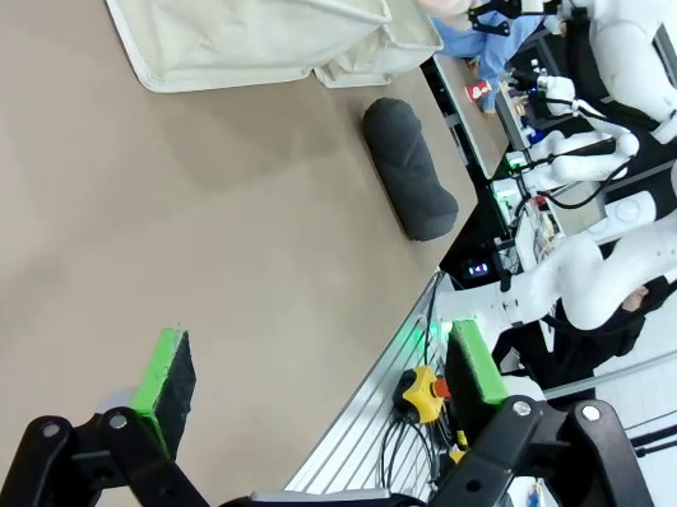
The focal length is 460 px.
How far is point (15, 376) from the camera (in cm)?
19.6
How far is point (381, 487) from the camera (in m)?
0.63
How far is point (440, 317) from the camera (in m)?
0.99
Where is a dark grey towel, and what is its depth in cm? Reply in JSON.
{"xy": [425, 207], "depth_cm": 62.3}
